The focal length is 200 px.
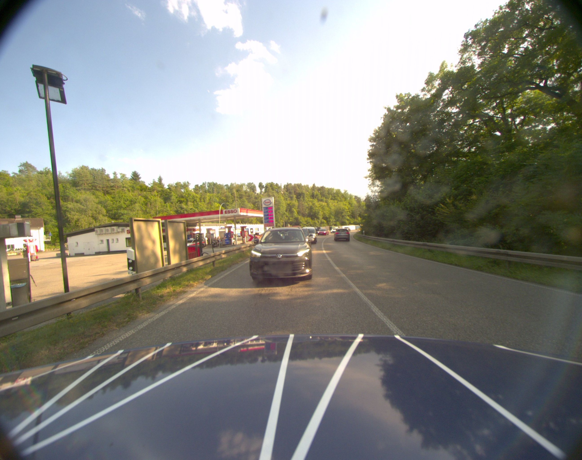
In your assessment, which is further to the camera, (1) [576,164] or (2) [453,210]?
(2) [453,210]

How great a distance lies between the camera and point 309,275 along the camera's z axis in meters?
5.57

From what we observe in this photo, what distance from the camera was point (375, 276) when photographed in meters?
6.85

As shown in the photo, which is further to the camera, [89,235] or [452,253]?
[89,235]

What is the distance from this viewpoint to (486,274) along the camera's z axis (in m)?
6.72

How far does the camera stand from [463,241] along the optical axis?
9791 mm

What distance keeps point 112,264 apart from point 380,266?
73.5 feet

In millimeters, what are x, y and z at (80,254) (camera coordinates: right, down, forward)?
(-35264, 3686, 34046)

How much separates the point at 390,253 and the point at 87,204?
8602 cm

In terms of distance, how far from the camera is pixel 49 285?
1064 centimetres

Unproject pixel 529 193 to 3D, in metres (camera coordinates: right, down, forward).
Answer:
(8.35, -1.36, 7.18)

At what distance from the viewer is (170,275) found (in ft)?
18.6

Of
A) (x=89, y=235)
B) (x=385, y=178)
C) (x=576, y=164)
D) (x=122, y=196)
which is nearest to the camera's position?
(x=576, y=164)

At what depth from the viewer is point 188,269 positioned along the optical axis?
258 inches

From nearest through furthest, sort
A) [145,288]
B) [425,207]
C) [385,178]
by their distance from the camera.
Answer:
[145,288]
[425,207]
[385,178]

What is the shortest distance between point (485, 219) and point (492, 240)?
4.60ft

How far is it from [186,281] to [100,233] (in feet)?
121

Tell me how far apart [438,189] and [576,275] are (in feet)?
40.0

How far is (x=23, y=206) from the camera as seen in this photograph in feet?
214

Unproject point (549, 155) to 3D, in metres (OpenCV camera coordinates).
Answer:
(9.08, -2.71, 7.22)

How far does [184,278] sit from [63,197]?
356 feet

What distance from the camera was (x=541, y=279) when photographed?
537 centimetres
